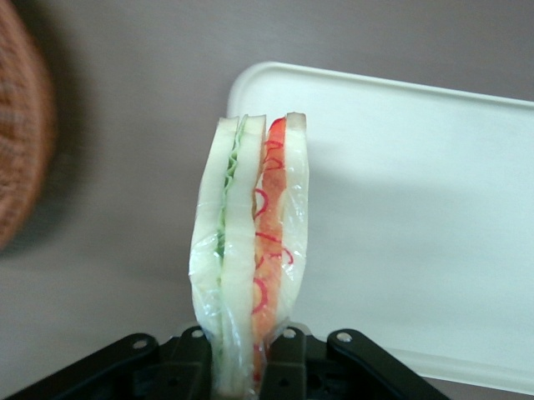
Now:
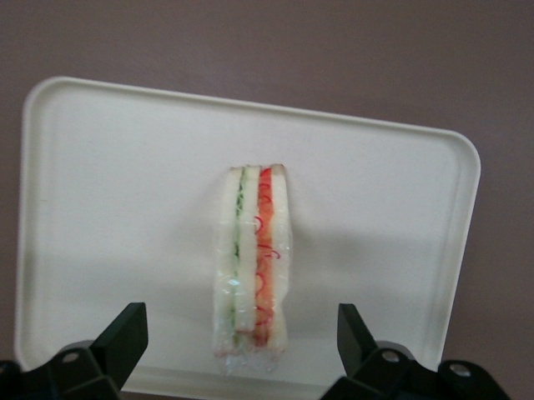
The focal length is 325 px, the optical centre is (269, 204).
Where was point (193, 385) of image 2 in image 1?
hidden
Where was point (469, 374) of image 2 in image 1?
on the gripper
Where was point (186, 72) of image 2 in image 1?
[394, 56]
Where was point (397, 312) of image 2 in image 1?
out of view
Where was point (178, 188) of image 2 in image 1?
[370, 177]
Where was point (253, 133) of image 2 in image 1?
[455, 123]
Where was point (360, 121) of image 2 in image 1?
out of view
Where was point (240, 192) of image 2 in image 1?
moved
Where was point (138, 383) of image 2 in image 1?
hidden
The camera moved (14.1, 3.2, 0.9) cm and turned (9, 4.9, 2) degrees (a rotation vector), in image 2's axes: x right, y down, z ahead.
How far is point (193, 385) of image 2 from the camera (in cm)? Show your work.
Match in image 1: hidden, so can't triangulate
Depth by eye ≈ 30.1 cm
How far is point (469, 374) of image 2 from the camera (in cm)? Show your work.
Match in image 1: it moves with the camera, so can't triangulate
Depth by eye ≈ 9.3 cm
